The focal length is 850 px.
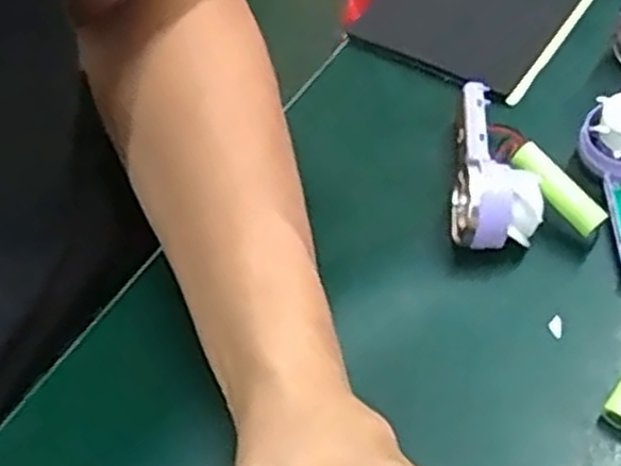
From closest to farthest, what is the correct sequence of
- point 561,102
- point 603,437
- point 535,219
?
point 603,437 < point 535,219 < point 561,102

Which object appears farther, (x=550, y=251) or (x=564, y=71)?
(x=564, y=71)

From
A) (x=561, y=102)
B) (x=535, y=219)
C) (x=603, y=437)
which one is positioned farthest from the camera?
(x=561, y=102)

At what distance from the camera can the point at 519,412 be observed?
340 mm

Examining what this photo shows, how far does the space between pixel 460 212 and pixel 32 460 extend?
0.204m

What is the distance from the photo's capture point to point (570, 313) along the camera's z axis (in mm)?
366

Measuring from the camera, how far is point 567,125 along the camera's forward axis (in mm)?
439

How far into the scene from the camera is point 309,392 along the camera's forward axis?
0.937ft

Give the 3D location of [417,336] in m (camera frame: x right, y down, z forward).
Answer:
(0.046, 0.044, 0.360)

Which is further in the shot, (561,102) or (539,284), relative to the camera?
(561,102)

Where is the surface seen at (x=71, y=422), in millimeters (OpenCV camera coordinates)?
(-91, 74, 344)

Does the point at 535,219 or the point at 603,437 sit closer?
the point at 603,437

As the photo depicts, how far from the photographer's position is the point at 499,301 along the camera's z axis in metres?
0.375

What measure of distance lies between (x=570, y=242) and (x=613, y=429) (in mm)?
100

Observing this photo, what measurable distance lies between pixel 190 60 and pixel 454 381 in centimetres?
17.6

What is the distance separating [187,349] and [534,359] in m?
0.145

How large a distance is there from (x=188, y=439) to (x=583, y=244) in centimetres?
20.0

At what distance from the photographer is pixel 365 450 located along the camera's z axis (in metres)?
0.265

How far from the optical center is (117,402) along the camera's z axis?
0.343 meters

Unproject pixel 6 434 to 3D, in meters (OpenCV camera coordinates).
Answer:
(-0.117, 0.079, 0.348)

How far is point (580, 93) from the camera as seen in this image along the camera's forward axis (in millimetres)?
455

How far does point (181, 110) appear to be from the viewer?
14.15 inches

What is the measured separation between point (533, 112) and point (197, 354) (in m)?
0.223
